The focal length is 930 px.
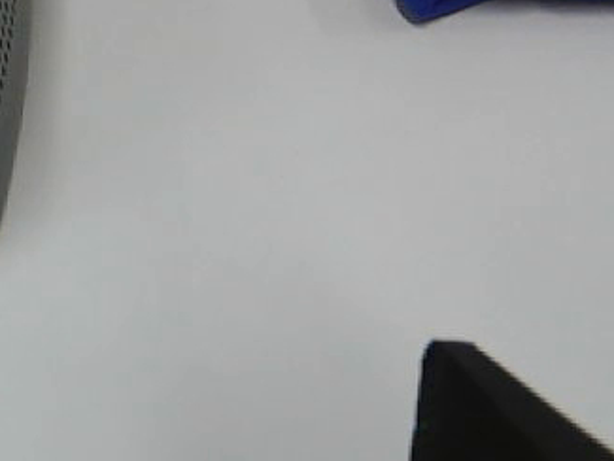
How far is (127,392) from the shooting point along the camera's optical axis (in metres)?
0.405

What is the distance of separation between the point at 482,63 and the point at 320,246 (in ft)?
0.473

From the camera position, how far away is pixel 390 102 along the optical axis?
1.621 ft

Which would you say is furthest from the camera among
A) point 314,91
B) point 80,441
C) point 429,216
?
point 314,91

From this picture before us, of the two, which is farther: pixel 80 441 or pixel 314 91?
pixel 314 91

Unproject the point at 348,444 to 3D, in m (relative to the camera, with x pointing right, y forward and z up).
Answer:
(0.016, 0.386, -0.085)

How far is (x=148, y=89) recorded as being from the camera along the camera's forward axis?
1.691 ft

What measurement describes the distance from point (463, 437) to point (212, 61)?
1.440 ft

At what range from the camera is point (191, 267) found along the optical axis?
0.441m

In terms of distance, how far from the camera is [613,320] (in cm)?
41.3

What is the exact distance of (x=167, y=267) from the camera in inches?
17.42

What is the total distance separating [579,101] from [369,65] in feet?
0.351

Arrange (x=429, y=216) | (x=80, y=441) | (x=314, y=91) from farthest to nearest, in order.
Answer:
(x=314, y=91) > (x=429, y=216) > (x=80, y=441)

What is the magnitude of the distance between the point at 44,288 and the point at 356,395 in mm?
156

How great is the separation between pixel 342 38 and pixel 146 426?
0.247 metres

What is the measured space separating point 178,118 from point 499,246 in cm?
18.0

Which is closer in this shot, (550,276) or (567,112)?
(550,276)

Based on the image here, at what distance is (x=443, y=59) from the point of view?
511 millimetres

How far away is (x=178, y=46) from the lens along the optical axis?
534 mm

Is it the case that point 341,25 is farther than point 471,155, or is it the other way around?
point 341,25

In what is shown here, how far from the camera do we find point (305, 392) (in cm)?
40.0

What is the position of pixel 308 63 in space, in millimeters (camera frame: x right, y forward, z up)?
(1, 517, 93)

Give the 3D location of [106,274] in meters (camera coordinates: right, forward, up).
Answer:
(-0.096, 0.442, -0.022)
